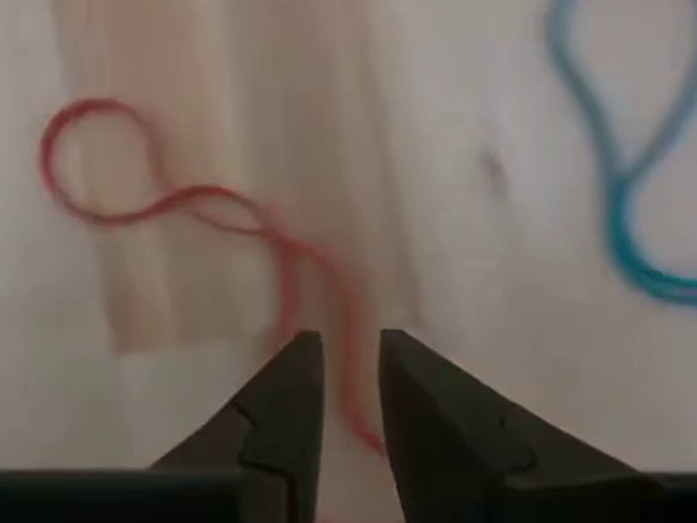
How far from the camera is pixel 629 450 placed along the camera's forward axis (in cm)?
14.5

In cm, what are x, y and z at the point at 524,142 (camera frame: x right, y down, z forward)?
(4.2, -2.9, 14.4)

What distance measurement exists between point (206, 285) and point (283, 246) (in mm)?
22

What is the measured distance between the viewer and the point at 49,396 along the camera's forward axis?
14.9 centimetres

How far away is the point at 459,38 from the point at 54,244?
116 mm

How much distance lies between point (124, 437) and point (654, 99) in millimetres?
156

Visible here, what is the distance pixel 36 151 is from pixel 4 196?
0.015 metres

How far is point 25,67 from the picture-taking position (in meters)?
0.147

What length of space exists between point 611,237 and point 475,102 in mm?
46

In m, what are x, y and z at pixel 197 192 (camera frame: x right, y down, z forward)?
(-0.039, -0.018, 0.146)

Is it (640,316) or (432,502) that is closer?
(432,502)

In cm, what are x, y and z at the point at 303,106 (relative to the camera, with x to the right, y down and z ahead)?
(-1.2, -3.9, 14.5)

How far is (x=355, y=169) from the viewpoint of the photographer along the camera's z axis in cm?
14.5

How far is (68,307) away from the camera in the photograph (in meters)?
0.148

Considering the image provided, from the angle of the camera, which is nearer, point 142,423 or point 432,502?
point 432,502

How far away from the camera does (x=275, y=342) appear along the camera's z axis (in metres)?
0.147

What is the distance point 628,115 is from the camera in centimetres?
14.3

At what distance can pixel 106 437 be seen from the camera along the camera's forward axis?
14.8 cm

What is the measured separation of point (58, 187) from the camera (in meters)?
0.147

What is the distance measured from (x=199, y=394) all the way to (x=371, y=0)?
0.109 meters

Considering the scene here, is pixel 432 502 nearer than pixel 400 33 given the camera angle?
Yes
